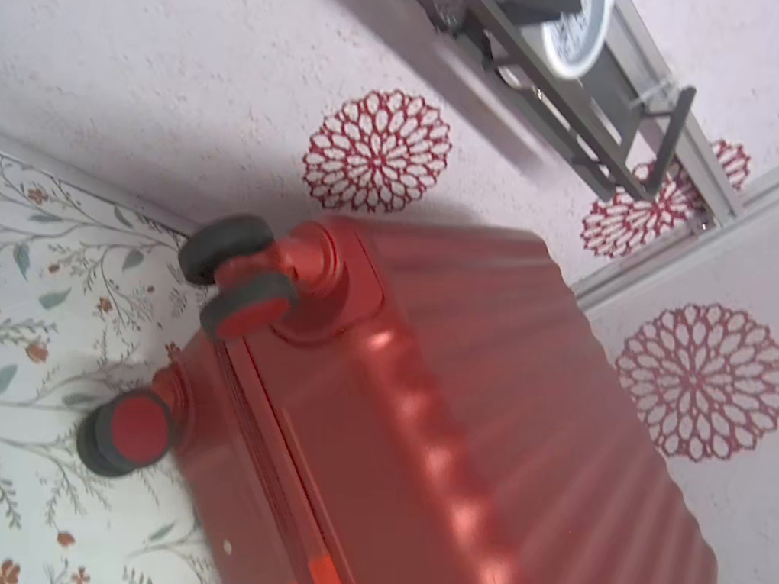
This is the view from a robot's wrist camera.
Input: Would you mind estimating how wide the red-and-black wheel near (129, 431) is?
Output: ~4.7 cm
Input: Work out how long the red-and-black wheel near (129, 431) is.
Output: ~6.8 cm
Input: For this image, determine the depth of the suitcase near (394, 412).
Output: ~26.8 cm
